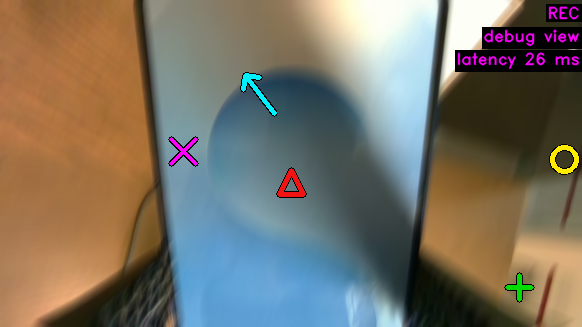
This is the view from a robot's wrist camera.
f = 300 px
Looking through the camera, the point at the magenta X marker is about 8.1 centimetres away.
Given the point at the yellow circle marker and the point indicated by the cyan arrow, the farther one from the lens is the point at the yellow circle marker.
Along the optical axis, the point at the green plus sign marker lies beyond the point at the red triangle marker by 241.7 centimetres.
